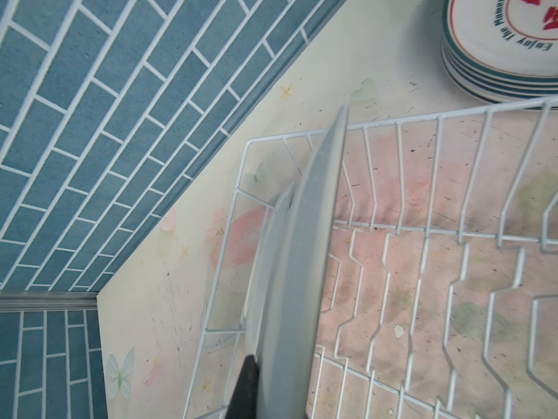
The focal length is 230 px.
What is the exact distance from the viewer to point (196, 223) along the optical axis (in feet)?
1.480

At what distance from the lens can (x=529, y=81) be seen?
8.36 inches

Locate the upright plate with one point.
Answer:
(302, 254)

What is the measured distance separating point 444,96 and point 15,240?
71.8 cm

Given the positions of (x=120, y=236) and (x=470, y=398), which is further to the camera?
(x=120, y=236)

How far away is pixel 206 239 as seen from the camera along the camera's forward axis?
424 millimetres

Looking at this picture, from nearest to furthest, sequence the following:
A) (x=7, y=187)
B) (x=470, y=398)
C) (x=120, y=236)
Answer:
(x=470, y=398) < (x=7, y=187) < (x=120, y=236)

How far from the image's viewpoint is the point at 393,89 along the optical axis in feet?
1.075

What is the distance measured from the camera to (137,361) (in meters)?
0.428

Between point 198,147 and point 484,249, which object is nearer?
point 484,249

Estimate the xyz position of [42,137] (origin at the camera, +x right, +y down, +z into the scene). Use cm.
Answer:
(-35.6, -10.1, 33.6)

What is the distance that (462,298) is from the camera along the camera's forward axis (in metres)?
0.232

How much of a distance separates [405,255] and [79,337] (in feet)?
2.402

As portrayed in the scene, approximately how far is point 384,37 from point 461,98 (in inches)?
5.60

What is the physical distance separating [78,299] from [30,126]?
443 mm

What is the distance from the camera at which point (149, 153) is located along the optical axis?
1.443ft

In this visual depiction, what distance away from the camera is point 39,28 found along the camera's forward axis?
0.274 m

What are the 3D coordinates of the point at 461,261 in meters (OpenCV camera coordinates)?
(0.178, 0.049, 0.241)
